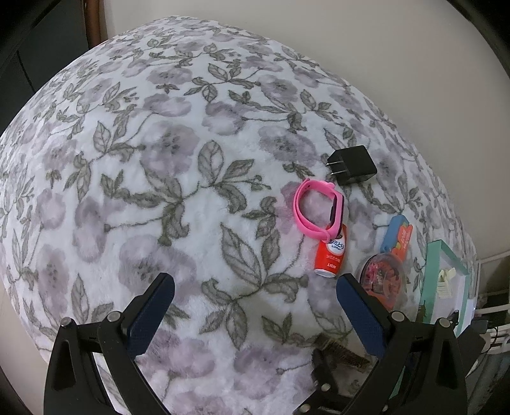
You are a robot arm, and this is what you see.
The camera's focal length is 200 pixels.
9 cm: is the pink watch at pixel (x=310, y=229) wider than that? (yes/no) no
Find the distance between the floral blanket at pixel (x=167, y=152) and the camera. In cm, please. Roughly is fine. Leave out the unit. 19
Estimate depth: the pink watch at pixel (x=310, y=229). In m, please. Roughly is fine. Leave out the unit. 0.18
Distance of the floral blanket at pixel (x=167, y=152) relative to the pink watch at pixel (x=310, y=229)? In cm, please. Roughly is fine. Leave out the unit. 17
